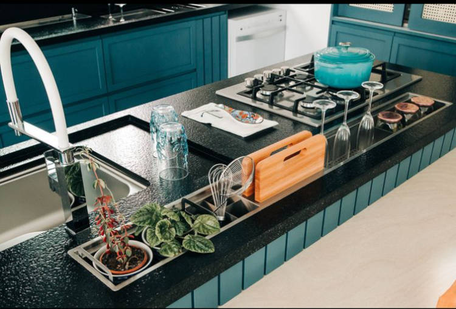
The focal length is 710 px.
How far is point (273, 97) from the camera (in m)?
2.565
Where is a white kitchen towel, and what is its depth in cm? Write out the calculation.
Location: (225, 121)
Edges: (184, 111), (276, 124)
Size in the image = sqrt((276 - 184)^2 + (124 - 111)^2) = 93 px
Real size: about 31.5 cm
Distance = focal length * real size / size in the image = 710 * 31.5 / 93 = 240.5 cm
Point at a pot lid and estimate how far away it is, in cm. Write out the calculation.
Location: (344, 54)
Edges: (315, 54), (374, 56)
Size in the image = sqrt((374 - 315)^2 + (56 - 54)^2) = 59 px
Real size: about 21.4 cm
Distance = focal length * real size / size in the image = 710 * 21.4 / 59 = 257.5 cm
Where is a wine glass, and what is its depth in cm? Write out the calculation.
Location: (343, 128)
Edges: (339, 157), (348, 90)
Size in the image = sqrt((348 - 339)^2 + (157 - 90)^2) = 68 px
Real size: about 20.9 cm
Distance = focal length * real size / size in the image = 710 * 20.9 / 68 = 218.2 cm
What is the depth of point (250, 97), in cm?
264.4
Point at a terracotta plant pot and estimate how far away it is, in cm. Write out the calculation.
Location: (129, 271)
Edges: (93, 265), (152, 255)
Size in the image = sqrt((152 - 93)^2 + (265 - 255)^2) = 60 px
Real size: about 14.7 cm
Distance = focal length * real size / size in the image = 710 * 14.7 / 60 = 173.9 cm
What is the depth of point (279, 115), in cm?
247.8
